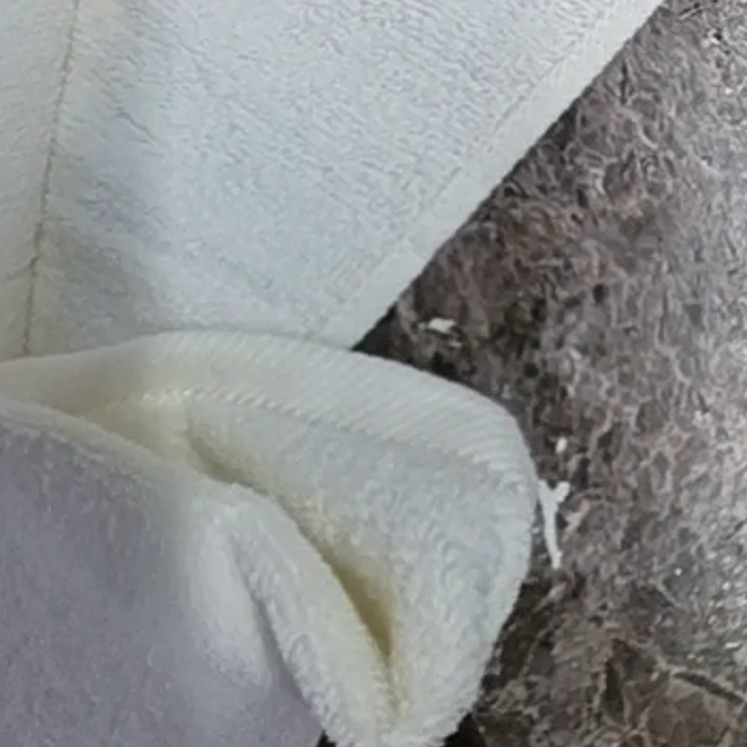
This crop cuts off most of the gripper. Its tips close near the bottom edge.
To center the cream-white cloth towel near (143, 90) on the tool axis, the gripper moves 4.4 centimeters left and 7.7 centimeters up.
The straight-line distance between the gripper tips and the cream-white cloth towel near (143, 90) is 10.8 centimeters.
